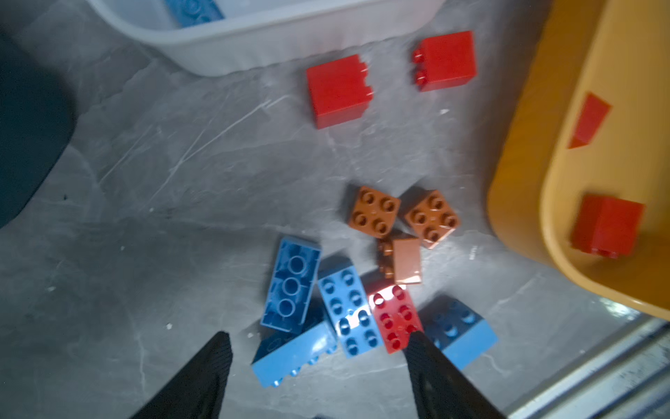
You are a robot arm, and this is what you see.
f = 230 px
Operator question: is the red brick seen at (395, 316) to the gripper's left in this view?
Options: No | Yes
No
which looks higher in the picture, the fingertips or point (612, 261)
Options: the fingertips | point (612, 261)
point (612, 261)
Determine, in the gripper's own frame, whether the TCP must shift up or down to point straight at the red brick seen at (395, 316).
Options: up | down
down
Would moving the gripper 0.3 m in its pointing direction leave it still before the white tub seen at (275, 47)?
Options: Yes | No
No
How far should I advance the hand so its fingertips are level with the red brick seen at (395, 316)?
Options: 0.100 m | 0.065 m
0.065 m
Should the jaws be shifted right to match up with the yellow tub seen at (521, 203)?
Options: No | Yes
Yes
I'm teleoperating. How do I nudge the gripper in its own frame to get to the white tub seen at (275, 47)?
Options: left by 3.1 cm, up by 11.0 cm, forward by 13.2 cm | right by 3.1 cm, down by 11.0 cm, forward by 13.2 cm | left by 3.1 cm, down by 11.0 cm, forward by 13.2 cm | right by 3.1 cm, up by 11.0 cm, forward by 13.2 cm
left by 3.1 cm, up by 11.0 cm, forward by 13.2 cm
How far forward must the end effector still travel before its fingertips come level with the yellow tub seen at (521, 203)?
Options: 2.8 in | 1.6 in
2.8 in
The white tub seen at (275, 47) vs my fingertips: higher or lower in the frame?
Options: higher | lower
higher
